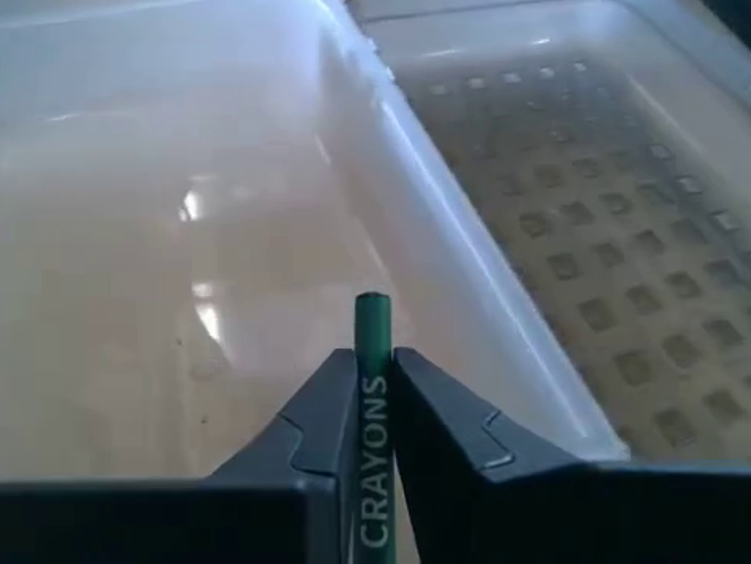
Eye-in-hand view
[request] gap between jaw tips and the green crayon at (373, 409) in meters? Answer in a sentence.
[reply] Distance from the claw tips to the green crayon at (373, 409) is estimated at 0.017 m.
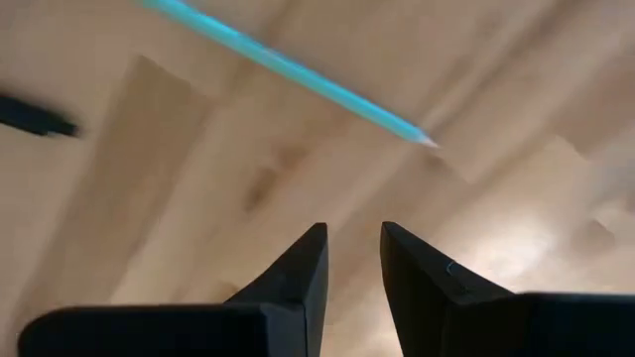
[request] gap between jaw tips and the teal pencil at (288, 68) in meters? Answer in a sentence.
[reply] Distance from the claw tips to the teal pencil at (288, 68) is estimated at 0.082 m.
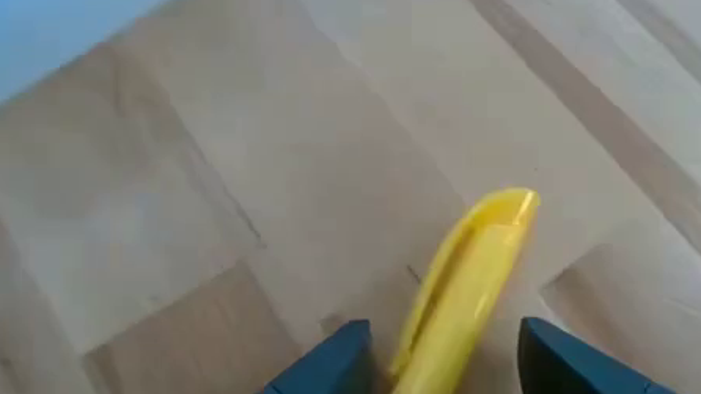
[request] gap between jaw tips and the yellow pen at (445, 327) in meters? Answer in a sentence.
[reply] Distance from the claw tips to the yellow pen at (445, 327) is estimated at 0.003 m.
